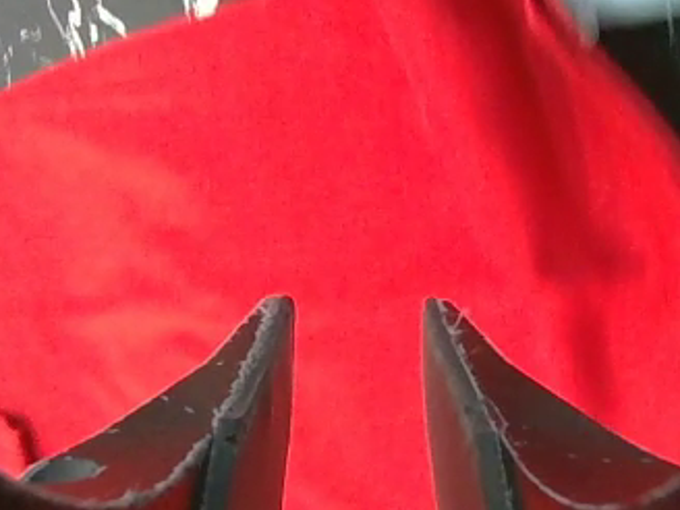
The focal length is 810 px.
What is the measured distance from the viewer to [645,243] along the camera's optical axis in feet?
0.75

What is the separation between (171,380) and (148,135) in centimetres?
10.9

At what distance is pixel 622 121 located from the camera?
0.718 feet

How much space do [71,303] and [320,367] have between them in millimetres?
142

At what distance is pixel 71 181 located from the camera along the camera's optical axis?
1.190 ft

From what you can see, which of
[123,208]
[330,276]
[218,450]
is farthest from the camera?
[123,208]

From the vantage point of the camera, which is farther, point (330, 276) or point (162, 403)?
point (330, 276)

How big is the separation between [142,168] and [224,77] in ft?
0.20

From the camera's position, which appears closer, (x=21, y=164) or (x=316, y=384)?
(x=316, y=384)

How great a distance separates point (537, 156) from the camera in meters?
0.23

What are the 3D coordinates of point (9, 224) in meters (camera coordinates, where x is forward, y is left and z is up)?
(0.396, 0.160, 0.015)

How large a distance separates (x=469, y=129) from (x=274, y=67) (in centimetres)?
8.9

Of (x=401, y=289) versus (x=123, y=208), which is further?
(x=123, y=208)

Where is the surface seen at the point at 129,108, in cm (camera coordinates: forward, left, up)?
(33.0, 8.5, 6.0)

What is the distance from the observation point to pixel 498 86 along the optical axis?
0.722 feet

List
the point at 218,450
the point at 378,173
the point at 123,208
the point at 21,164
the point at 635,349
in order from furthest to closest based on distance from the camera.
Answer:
1. the point at 21,164
2. the point at 123,208
3. the point at 378,173
4. the point at 635,349
5. the point at 218,450

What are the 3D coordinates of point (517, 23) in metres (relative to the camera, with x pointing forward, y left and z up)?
(0.218, -0.049, 0.064)

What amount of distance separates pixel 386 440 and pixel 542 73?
5.89 inches

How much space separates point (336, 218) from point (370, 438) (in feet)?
0.28

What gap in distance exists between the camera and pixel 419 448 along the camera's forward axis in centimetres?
29.7

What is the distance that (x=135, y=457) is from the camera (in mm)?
80

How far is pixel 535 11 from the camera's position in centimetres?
21.5

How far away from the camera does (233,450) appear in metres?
0.09
